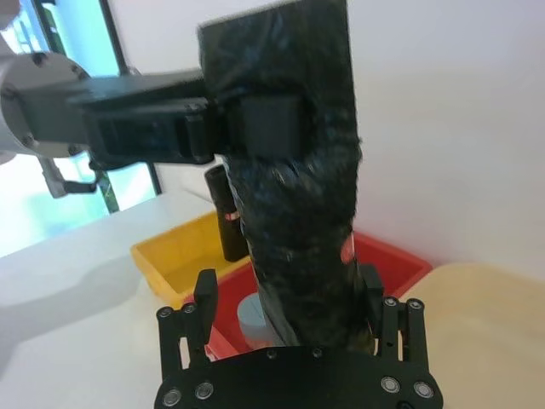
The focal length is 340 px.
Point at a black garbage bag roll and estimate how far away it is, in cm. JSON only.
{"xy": [290, 47], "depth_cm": 11.1}
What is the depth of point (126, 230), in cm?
71.8
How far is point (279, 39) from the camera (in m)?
0.11
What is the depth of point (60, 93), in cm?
16.0
